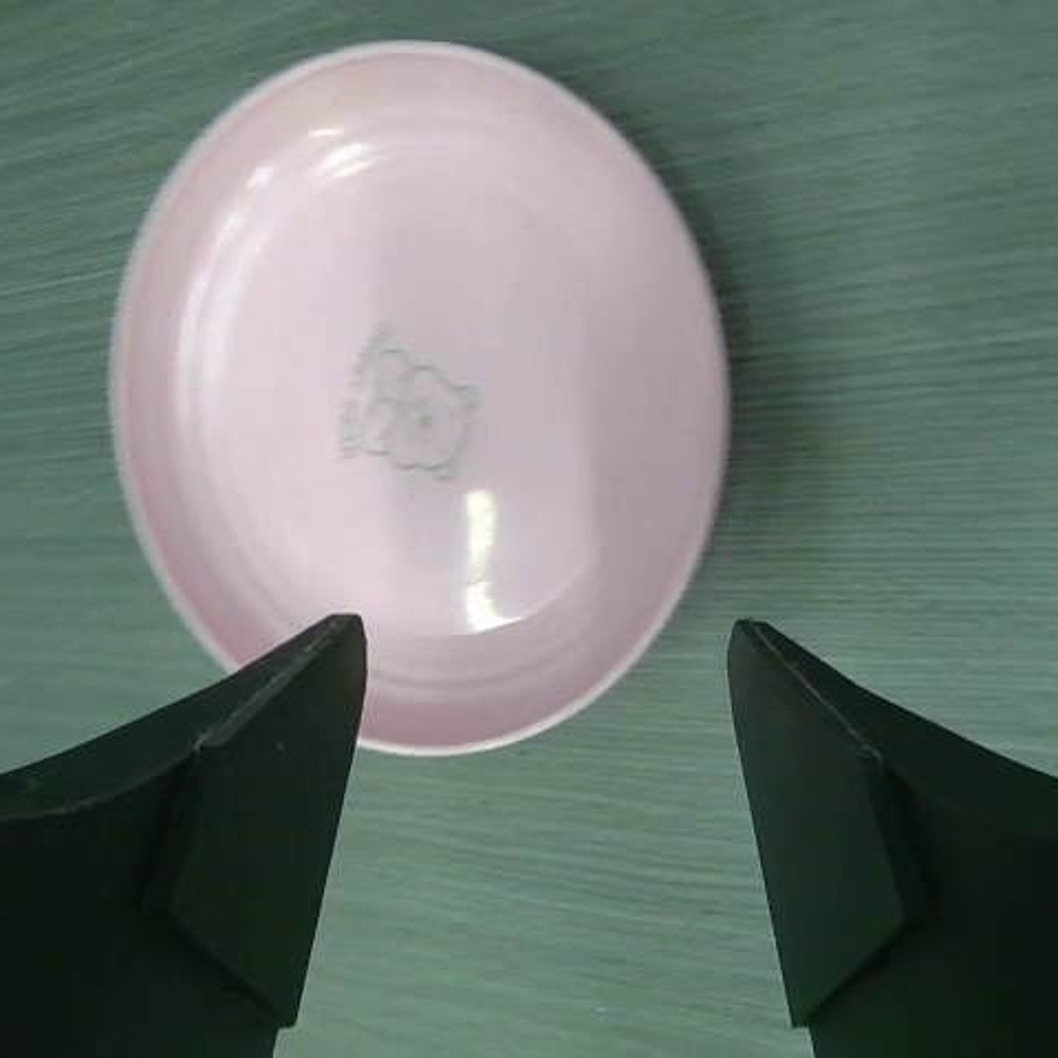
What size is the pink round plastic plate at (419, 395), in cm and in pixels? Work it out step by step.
True size ≈ 19.3 cm
Edges: (419, 45), (419, 752)
Apparent size = 752 − 45 = 707 px
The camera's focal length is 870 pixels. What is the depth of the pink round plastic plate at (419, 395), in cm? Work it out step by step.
Depth = focal length × true size / apparent size = 870 × 19.3 / 707 = 23.7 cm
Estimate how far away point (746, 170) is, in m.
0.22
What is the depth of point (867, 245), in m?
0.21
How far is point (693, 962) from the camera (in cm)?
26.3
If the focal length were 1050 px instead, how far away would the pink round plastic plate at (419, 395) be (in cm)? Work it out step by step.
Depth = focal length × true size / apparent size = 1050 × 19.3 / 707 = 28.7 cm
